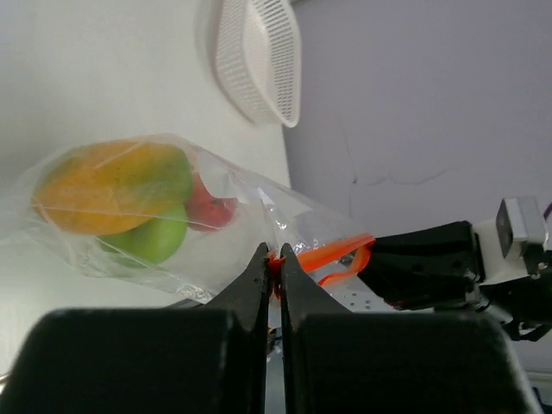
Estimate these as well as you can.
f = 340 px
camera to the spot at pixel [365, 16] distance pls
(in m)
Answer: 0.846 metres
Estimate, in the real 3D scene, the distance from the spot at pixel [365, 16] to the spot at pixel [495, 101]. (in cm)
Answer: 37.6 centimetres
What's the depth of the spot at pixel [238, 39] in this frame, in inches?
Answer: 23.3 inches
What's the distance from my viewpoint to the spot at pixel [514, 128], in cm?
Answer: 71.2 centimetres
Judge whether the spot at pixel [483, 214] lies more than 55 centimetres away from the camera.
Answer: Yes
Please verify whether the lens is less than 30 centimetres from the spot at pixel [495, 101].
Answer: No
